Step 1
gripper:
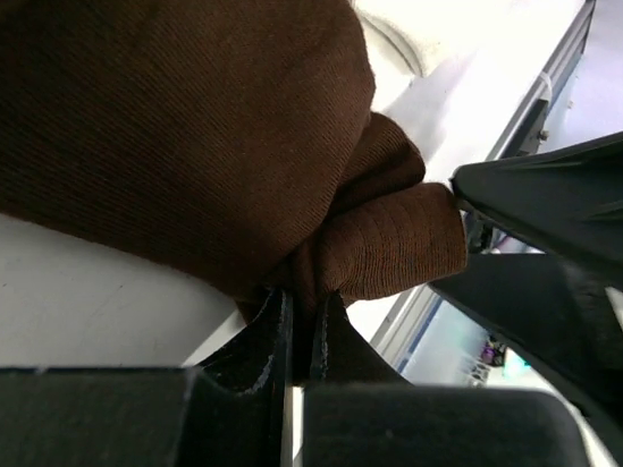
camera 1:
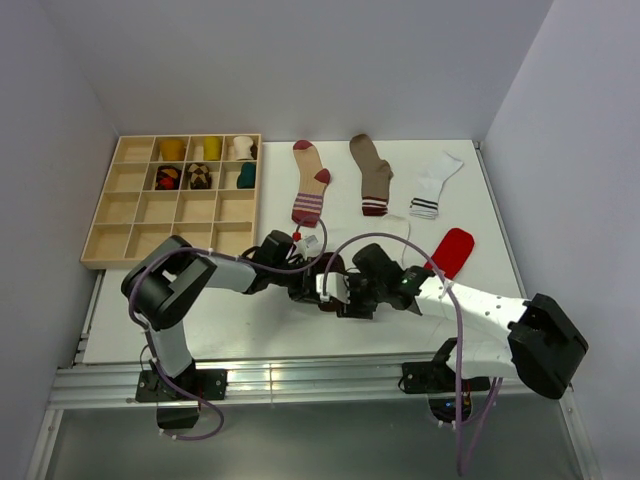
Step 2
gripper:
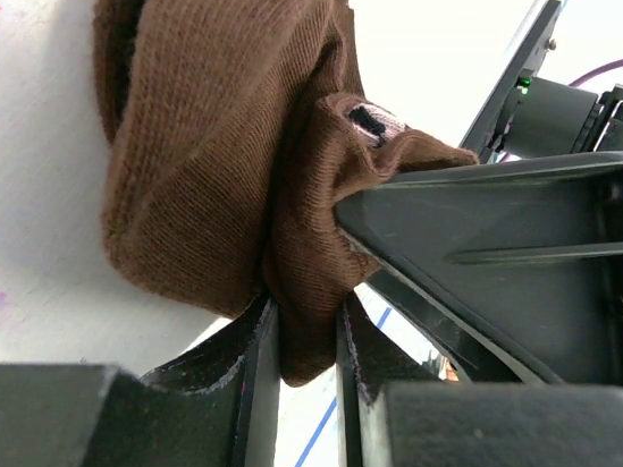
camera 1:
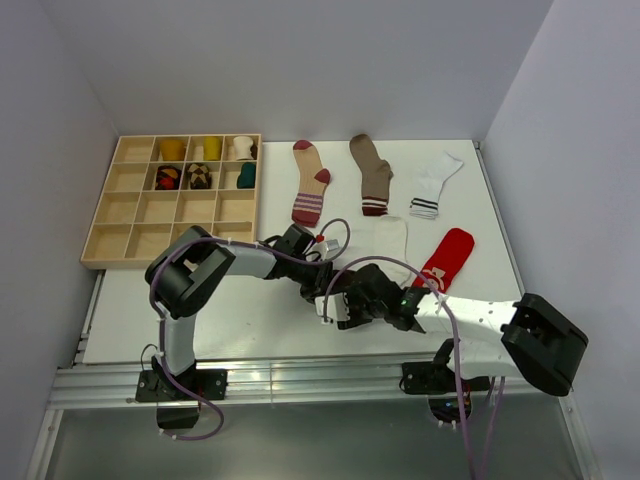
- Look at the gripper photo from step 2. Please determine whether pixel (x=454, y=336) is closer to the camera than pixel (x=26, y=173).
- no
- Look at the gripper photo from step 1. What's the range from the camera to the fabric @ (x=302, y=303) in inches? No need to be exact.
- 5 in
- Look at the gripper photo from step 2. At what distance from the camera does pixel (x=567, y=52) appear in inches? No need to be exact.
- 24 in
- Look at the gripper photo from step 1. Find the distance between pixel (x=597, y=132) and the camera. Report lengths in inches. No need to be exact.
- 24 in
